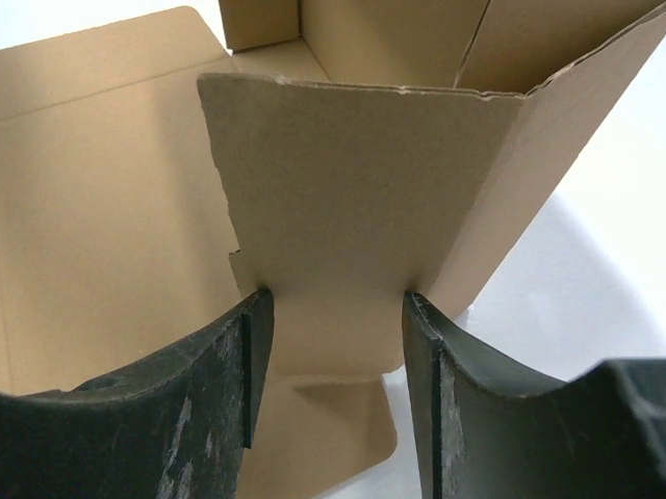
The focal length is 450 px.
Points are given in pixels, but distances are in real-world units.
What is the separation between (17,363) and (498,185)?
0.256 metres

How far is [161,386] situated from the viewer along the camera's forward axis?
0.074 m

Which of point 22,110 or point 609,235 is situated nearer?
point 609,235

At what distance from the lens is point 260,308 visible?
0.138 meters

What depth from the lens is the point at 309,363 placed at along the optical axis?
210 millimetres

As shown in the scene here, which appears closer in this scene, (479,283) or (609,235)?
(479,283)

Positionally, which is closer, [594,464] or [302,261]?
[594,464]

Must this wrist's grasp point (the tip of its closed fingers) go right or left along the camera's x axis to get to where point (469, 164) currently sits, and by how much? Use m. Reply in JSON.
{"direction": "right", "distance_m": 0.030}

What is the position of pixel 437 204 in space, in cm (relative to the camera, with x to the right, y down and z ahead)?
(2.6, -1.1, 11.0)

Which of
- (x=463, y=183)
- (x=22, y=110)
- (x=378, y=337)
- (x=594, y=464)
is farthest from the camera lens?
(x=22, y=110)

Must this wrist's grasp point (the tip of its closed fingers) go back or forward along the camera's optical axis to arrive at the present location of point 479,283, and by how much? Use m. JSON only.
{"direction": "forward", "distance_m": 0.053}

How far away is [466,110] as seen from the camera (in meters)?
0.089

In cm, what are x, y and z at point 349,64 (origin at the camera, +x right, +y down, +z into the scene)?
(1.0, -11.6, 28.1)

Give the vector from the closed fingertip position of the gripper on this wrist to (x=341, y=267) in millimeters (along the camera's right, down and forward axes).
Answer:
(1, -13, -17)

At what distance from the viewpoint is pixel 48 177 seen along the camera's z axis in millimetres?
300

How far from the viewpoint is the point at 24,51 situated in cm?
35.8

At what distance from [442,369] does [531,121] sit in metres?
0.058

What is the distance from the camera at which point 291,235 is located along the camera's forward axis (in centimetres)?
12.0

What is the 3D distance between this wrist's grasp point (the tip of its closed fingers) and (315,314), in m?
0.014

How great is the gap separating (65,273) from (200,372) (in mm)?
222

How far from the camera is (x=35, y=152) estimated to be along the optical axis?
310 mm

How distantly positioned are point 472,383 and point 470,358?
0.020 metres

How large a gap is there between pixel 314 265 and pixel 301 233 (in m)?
0.016

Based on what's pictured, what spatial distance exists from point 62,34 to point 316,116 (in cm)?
37.9

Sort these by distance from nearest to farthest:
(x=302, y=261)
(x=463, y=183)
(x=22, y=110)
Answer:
(x=463, y=183) → (x=302, y=261) → (x=22, y=110)

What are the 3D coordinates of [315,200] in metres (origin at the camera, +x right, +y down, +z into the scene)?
(-0.004, -0.012, 0.108)

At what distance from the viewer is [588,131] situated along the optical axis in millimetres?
141
